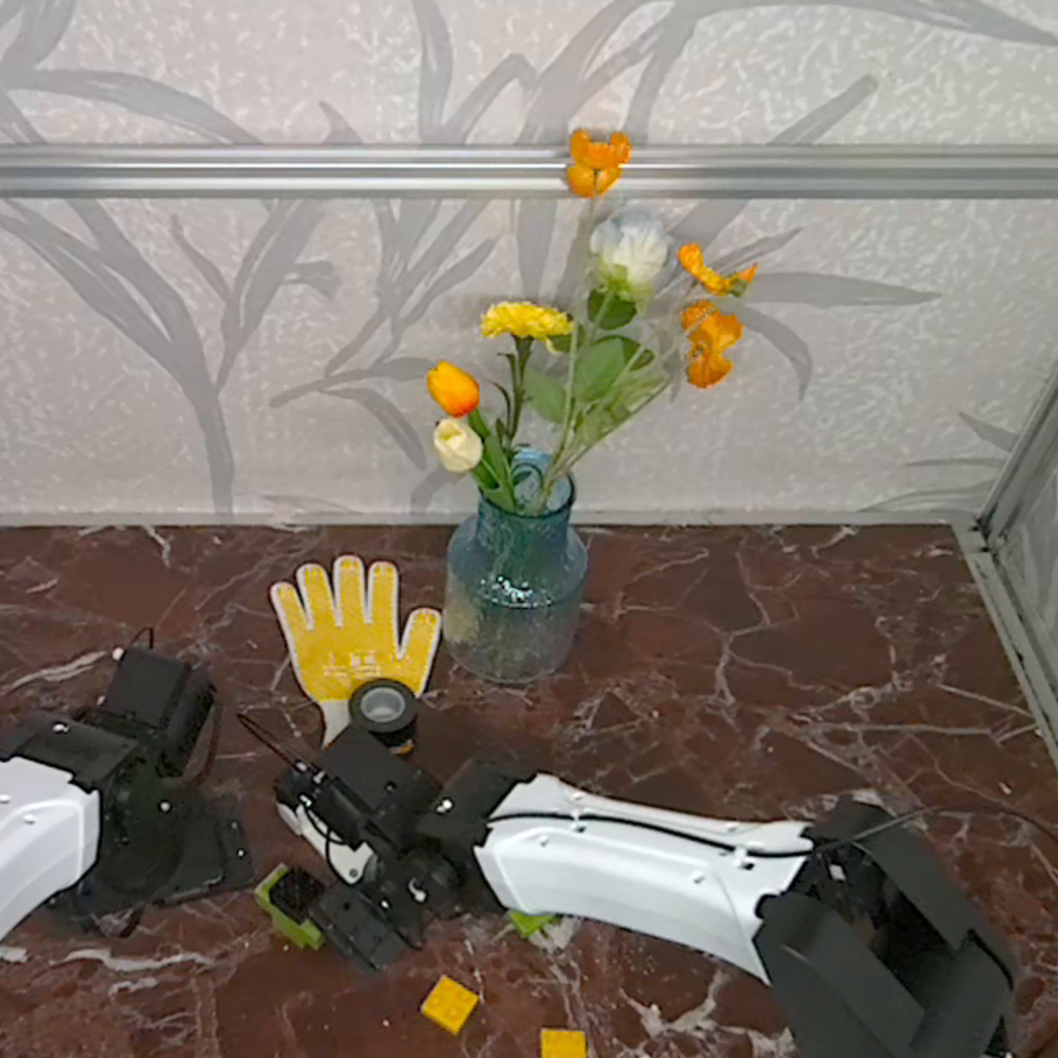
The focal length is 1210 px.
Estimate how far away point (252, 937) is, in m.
0.951
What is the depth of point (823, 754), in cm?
106.1
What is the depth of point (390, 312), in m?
1.093
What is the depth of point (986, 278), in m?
1.073
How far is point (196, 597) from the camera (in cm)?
117.9
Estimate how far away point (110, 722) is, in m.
0.711
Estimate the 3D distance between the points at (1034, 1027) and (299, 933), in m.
0.555
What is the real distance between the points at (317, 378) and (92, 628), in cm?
32.0
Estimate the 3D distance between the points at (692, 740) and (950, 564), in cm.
36.4
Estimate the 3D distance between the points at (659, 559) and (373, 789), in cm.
57.7
